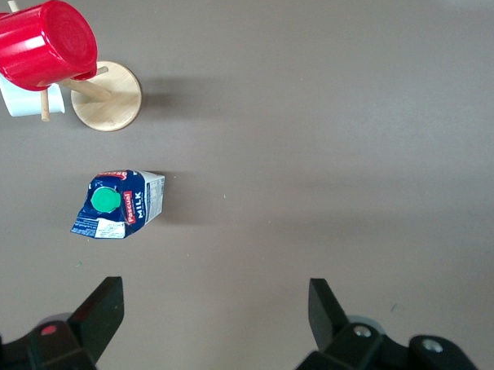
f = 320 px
Q: which way to nudge the arm for the red ribbed cup located at <41, 44>, left or right
Reply in plain English.
A: left
Q: In the wrist view, how should the gripper be shifted to sit in line with the blue-and-white milk located at <119, 204>? Reply in plain English.
A: 13.9 cm left and 0.7 cm up, then it's aligned.
Q: How far forward of the tool tip is the blue-and-white milk located at <119, 204>, along the tool axis? Reply in plain English.
A: Around 24.0 cm forward.
Q: Quick check: fingertips to the red ribbed cup located at <41, 44>, along the approach axis, how far? Reply in plain English.
A: Roughly 12.7 cm ahead of the tips.
